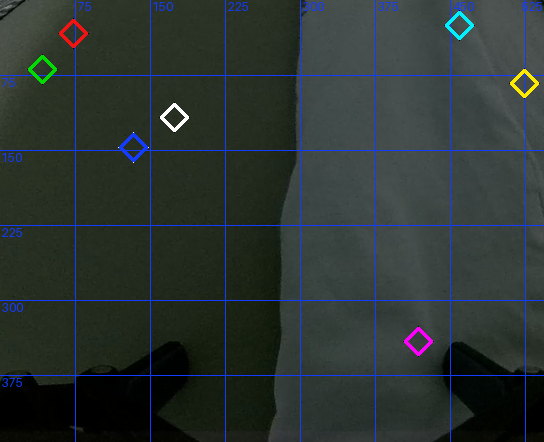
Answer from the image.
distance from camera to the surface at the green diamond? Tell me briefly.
Maybe 24.6 cm.
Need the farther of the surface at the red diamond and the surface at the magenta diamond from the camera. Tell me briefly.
The surface at the red diamond is more distant.
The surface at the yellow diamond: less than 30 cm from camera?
Yep
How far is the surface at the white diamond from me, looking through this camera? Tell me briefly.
Maybe 20.3 cm.
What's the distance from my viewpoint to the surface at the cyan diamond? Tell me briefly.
Roughly 21.1 cm.
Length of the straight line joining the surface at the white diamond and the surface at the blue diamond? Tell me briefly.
It comes to 2.7 cm.
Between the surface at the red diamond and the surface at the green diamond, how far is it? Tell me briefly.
Around 4.2 cm, point to point.
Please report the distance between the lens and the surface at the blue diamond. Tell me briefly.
Roughly 19.7 cm from the viewpoint.
